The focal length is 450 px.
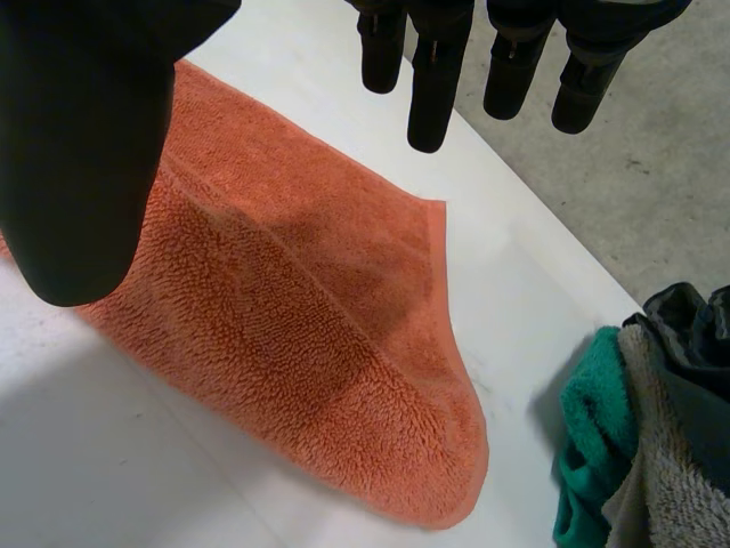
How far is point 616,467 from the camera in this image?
0.804 feet

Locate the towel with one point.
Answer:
[309, 331]

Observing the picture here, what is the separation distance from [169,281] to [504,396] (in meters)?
0.22

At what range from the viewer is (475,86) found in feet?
1.92

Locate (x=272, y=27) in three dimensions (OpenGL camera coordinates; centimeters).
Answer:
(-8.2, 22.2, -40.9)

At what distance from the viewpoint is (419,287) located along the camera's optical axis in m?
0.29

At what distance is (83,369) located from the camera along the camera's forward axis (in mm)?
156

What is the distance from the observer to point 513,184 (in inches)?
22.14

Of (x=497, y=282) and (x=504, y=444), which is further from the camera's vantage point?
(x=497, y=282)

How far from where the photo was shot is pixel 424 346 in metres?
0.26

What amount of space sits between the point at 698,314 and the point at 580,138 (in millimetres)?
310

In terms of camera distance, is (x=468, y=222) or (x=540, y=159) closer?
(x=468, y=222)

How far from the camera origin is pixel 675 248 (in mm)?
543

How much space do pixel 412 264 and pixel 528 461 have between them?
140 millimetres

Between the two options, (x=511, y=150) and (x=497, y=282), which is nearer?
(x=497, y=282)

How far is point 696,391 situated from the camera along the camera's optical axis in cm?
21.4

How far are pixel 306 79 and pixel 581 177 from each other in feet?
1.22

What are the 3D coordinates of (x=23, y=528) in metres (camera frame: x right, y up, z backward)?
(-0.096, -0.073, -0.126)
